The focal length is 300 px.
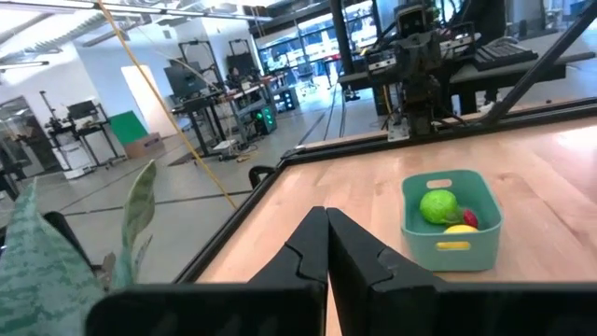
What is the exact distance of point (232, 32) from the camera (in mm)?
5170

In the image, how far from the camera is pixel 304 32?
4884 mm

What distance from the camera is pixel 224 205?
272.0cm

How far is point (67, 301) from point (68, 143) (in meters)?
6.29

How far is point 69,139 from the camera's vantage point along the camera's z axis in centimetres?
510.5

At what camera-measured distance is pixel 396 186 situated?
553 mm

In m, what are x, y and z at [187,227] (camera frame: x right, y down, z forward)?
(-0.951, 0.472, 2.518)

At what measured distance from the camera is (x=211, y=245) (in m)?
0.51

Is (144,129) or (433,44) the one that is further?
(144,129)

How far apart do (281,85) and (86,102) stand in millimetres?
3338

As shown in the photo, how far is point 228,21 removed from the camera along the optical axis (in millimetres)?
5103

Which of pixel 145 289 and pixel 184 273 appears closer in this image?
pixel 145 289

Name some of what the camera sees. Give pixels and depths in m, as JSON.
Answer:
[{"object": "ball", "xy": [437, 205], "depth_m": 0.394}]

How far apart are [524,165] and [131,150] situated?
600.0 centimetres

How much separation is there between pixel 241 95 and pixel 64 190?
328.9 cm

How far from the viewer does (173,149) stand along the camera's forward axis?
214.80 inches

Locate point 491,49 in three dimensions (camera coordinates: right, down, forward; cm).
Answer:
(69.4, -44.4, 109.1)

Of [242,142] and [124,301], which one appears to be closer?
[124,301]
